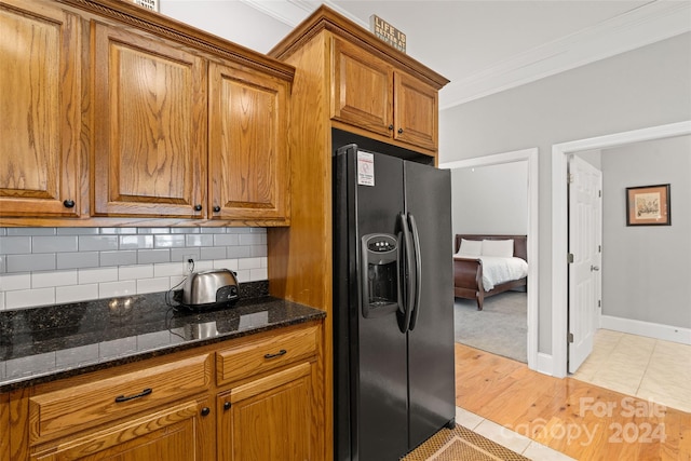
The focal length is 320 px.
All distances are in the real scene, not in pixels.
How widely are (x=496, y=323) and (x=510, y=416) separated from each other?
7.62 feet

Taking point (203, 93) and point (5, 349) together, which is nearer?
point (5, 349)

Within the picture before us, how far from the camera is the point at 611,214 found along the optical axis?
416 centimetres

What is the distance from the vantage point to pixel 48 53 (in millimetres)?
1200

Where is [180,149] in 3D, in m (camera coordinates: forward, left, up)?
(1.50, 0.76, 0.37)

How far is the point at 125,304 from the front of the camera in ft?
5.17

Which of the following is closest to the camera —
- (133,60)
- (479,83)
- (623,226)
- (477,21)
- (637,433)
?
(133,60)

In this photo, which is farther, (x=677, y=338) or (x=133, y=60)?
(x=677, y=338)

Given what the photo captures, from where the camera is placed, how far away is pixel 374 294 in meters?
1.76

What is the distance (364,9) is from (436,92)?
0.81 meters

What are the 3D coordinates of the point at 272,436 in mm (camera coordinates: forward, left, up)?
(1463, 329, -932)

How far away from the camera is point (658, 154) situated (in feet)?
12.6

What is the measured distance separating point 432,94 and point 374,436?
2160 millimetres

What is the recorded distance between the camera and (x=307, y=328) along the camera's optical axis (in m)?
1.60

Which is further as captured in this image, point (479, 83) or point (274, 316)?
point (479, 83)

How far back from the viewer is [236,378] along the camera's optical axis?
135cm

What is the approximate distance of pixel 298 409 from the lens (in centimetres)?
157

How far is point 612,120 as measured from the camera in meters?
2.60

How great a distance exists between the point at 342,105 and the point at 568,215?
235 centimetres

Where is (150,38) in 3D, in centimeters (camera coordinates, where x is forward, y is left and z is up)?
(143, 86, 85)

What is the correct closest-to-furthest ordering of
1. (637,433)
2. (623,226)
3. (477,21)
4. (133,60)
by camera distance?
(133,60)
(637,433)
(477,21)
(623,226)

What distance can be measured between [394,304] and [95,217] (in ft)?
4.66

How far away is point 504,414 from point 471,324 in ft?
7.12
